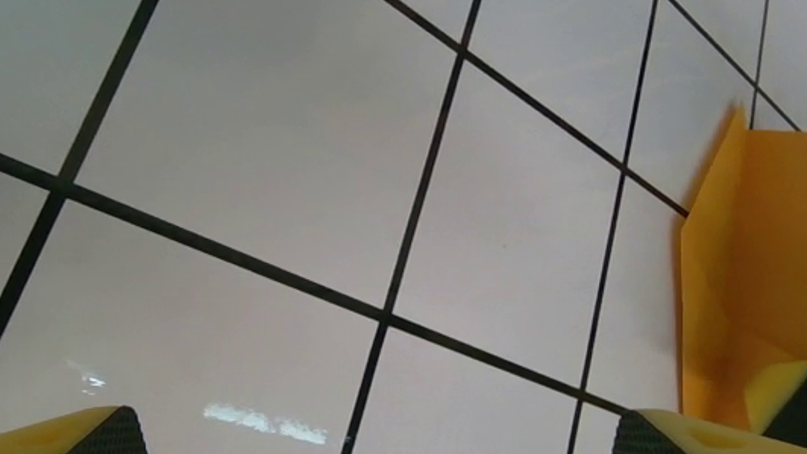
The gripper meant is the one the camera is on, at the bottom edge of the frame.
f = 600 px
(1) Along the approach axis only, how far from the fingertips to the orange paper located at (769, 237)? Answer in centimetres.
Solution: 19.7
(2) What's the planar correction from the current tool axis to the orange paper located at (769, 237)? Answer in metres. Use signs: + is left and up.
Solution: -0.199, -0.070
